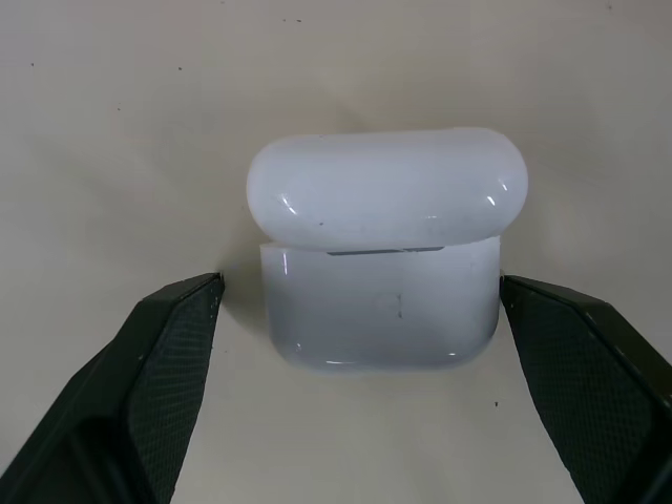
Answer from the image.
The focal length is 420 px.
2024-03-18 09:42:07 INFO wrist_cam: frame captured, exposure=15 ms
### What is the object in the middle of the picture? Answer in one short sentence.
It is a glossy white earbud case with its lid slightly open.

### The point at (x=563, y=305) and the point at (x=391, y=109): which one is nearer to the camera? Answer in a sentence.
When the point at (x=563, y=305) and the point at (x=391, y=109) are compared by distance to the camera, the closer is the point at (x=563, y=305).

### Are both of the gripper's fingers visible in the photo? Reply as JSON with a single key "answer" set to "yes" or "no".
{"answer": "yes"}

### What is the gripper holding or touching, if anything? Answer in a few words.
a white earbud case

### Any idea how far the point at (x=209, y=328) is from the point at (x=391, y=109)? Answer in a sentence.
As the crow flies, the point at (x=209, y=328) to the point at (x=391, y=109) is 6.9 centimetres.

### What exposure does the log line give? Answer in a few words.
15 ms

### Estimate the true distance between the point at (x=184, y=446) and the glossy rounded white case @ (x=384, y=258). Answer in a sentence.
The straight-line distance between the point at (x=184, y=446) and the glossy rounded white case @ (x=384, y=258) is 5.1 centimetres.

### What's the camera depth reading for the glossy rounded white case @ (x=384, y=258)? Answer in a sentence.
The z-distance from the camera to the glossy rounded white case @ (x=384, y=258) is 8.1 centimetres.

